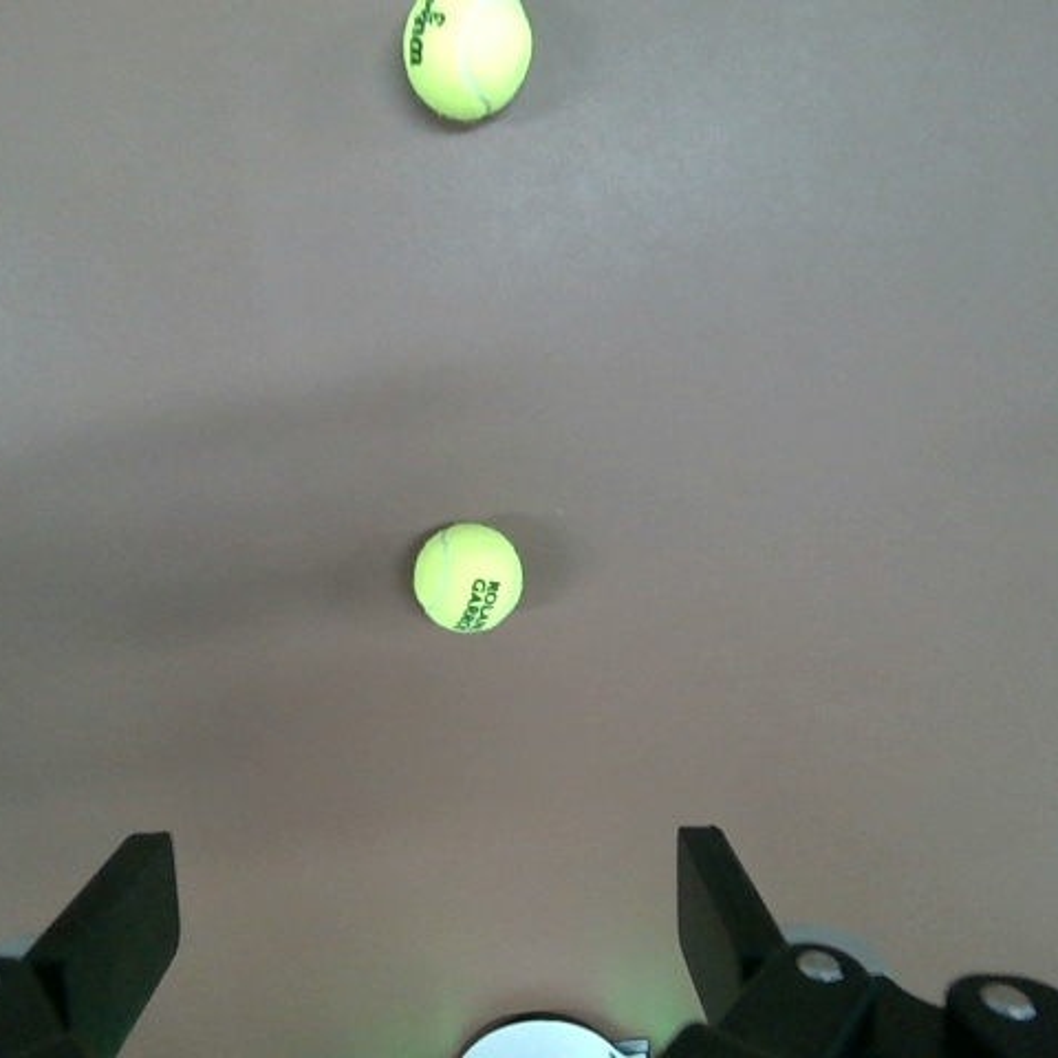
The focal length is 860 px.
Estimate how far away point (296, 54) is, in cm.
48.1
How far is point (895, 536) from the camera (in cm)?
57.0
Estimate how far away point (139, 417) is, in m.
0.541
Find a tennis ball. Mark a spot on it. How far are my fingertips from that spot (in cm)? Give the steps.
Where the fingertips would meet: at (426, 843), depth ≈ 16.4 cm
Tennis ball: at (466, 45), depth ≈ 42.9 cm
Forward = object depth - fingertip depth = 42.9 - 16.4 = 26.5 cm
Right of the fingertips ≈ 0.2 cm
Down from the fingertips ≈ -30.7 cm
Straight-line distance = √(forward² + right² + down²) = √(26.5² + 0.2² + (-30.7)²) = 40.6 cm
